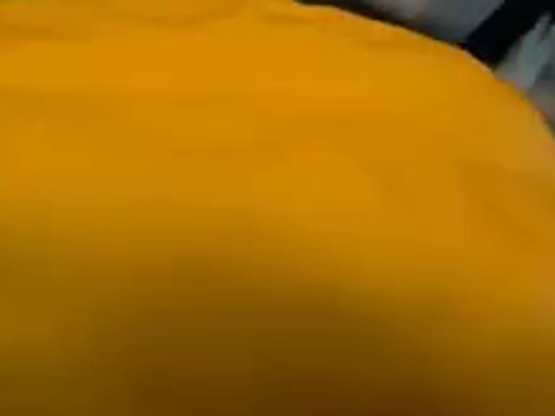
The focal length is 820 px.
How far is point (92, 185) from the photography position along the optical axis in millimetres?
65

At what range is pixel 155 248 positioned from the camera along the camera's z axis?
64mm

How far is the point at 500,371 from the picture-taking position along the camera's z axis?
0.230ft

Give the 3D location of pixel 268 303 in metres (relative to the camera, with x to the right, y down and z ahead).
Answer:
(-0.001, 0.007, 0.065)

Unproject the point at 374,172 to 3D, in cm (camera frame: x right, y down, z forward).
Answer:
(0.8, -0.3, 7.2)

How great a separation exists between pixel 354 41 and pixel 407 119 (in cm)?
1.4

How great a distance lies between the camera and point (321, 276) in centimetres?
6.6

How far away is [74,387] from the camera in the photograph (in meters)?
0.064

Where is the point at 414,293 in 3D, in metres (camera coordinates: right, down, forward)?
(0.011, 0.007, 0.067)

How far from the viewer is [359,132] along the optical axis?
0.250 ft

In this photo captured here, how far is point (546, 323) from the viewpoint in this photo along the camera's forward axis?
7.2 centimetres

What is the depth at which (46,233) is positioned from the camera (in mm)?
63

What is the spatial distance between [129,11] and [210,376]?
1.70 inches

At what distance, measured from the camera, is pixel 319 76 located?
0.269 feet

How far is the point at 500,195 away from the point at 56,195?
4.1 centimetres

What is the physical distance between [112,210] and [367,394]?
0.083 feet

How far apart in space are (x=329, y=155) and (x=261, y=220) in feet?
0.034

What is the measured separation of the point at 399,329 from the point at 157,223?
0.069 ft
